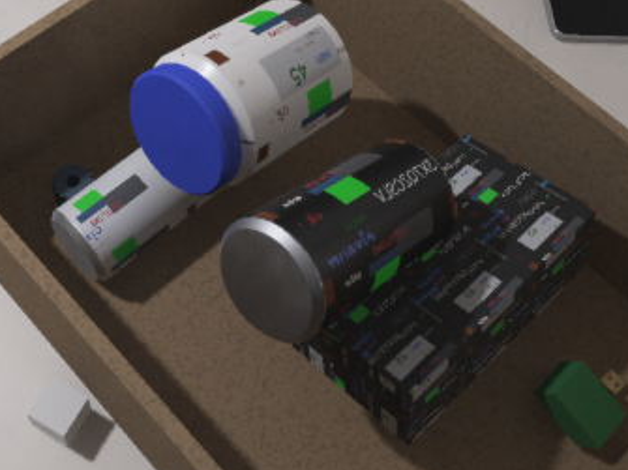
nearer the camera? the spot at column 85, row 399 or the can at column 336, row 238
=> the can at column 336, row 238
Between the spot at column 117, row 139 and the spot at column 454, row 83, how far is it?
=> 22.7 centimetres
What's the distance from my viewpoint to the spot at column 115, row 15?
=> 54.9 centimetres
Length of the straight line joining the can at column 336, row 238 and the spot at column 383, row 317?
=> 9.2 centimetres
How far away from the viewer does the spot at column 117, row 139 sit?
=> 61.3 centimetres
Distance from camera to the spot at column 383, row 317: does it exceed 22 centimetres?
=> yes
